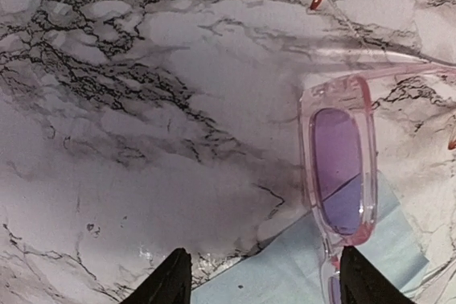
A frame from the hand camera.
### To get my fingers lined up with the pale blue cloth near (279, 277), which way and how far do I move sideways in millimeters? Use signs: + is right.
+8

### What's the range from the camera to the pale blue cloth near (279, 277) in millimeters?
120

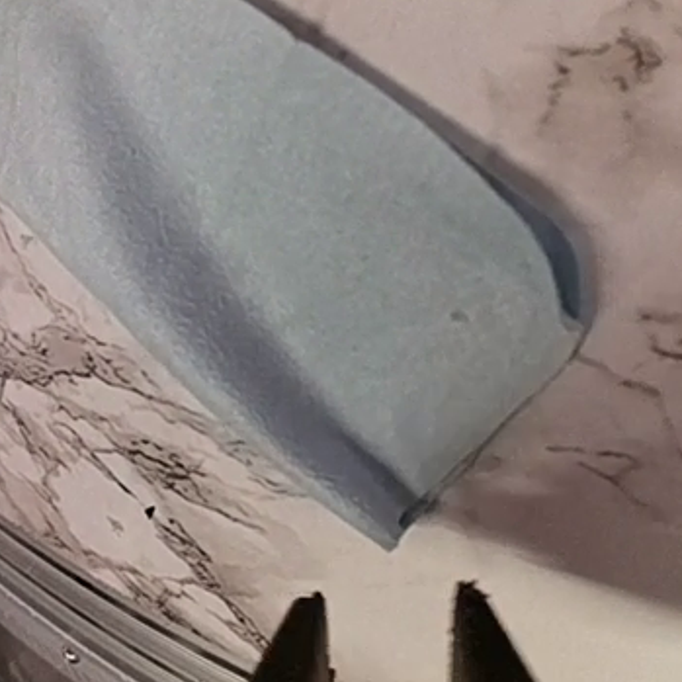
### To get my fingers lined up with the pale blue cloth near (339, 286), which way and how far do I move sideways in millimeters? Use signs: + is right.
-7

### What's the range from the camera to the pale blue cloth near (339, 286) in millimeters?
100

